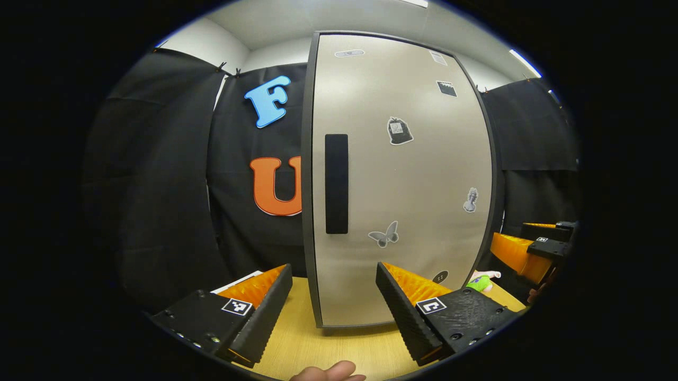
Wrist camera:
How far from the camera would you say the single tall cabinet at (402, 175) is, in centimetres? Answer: about 24.3 cm
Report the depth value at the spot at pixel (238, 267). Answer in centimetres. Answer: about 71.9 cm
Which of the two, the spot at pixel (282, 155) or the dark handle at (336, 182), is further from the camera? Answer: the spot at pixel (282, 155)
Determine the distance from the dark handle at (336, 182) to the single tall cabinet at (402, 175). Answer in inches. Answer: about 4.0 in
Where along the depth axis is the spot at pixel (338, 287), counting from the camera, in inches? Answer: about 10.4 in
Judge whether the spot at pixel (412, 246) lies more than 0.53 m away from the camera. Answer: no
